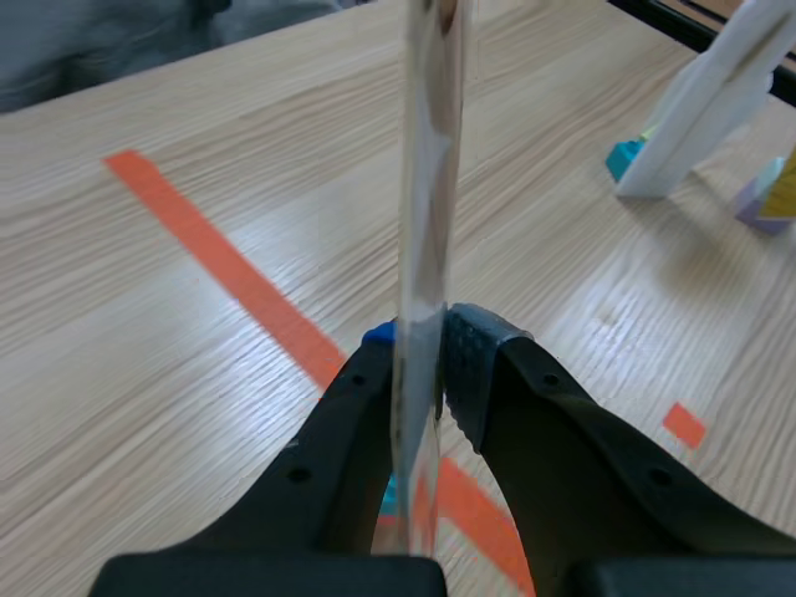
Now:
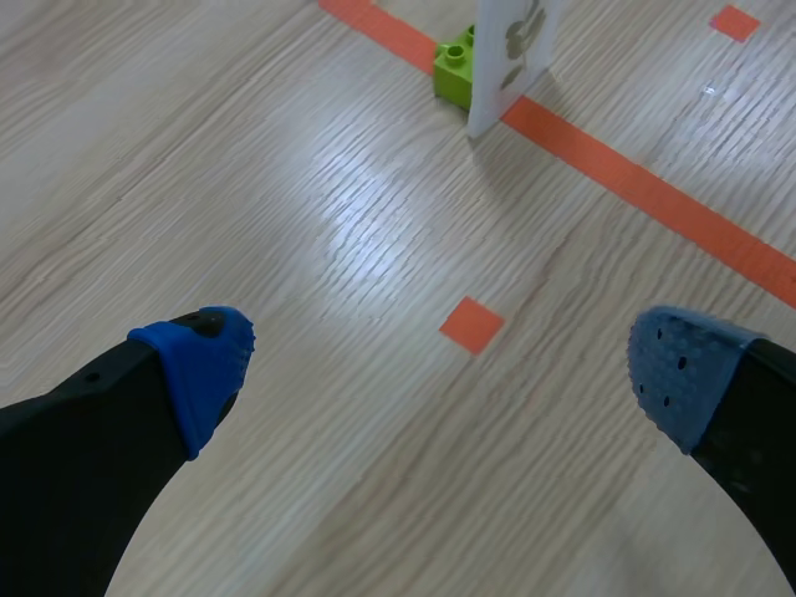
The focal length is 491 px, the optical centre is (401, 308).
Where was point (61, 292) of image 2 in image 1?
out of view
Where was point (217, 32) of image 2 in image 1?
[143, 360]
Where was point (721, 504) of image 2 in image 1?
out of view
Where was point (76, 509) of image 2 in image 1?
on the gripper
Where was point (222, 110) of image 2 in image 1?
[126, 481]
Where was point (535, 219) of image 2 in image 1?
out of view
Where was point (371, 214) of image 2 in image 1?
out of view
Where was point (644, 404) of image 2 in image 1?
on the gripper
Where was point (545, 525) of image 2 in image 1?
out of view
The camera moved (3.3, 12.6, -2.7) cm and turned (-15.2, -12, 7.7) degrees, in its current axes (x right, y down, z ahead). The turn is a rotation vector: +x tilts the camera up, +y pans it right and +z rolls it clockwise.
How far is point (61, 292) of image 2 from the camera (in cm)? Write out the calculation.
In image 1: out of view, so can't triangulate
Depth by eye ≈ 22.1 cm
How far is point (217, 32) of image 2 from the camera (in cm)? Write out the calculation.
In image 1: (143, 360)
Lens distortion: small
Corrected for the turn = (143, 360) rotated by (15.2, 12, -7.7) degrees = (263, 255)
Shift in y = 255 − 32 = 223 px
Pixels from centre = 255 − 308 = -53 px
Depth = (focal length × move down − pixels from centre × move ahead) / shift = (491 × 12.6 − (-53) × (-2.7)) / 223 = (6186.6 − 143.1) / 223 = 6043.5 / 223 = 27.1 cm
